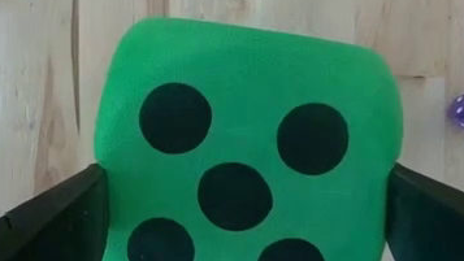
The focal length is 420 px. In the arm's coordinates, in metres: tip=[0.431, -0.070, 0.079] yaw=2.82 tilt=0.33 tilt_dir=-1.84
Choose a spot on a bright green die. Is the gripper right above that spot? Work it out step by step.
Bright green die: pixel (244, 173)
Where the gripper would land: (247, 178)
Offset right in the picture ≈ -0.001 m
Offset up in the picture ≈ 0.004 m
Picture right, in the arm's axes = (cos(yaw), sin(yaw)) = (cos(2.82), sin(2.82)) = (-0.949, 0.316)
Picture up, in the arm's axes = (-sin(yaw), cos(yaw)) = (-0.316, -0.949)
Move = offset right × picture right + offset up × picture up = -0.001 × (-0.949, 0.316) + 0.004 × (-0.316, -0.949) = (0.000, -0.004) m
Target = tip + move = (0.431, -0.070) + (0.000, -0.004) = (0.431, -0.074) m
Distance to move = √(0.000² + (-0.004)²) = 0.004 m
Lined up (within 0.02 m)? 0.004 < 0.02, so yes
